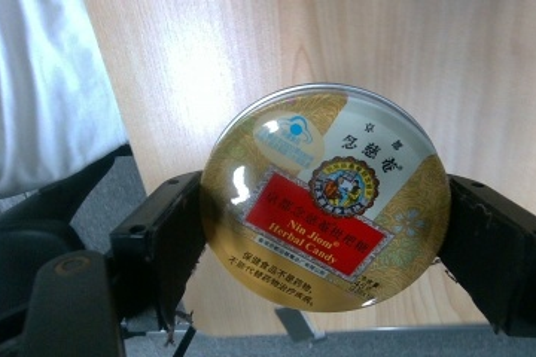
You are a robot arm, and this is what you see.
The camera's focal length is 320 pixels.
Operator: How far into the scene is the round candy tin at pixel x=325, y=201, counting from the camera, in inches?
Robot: 3.3 in
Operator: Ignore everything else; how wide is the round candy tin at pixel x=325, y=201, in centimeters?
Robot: 6.6 cm
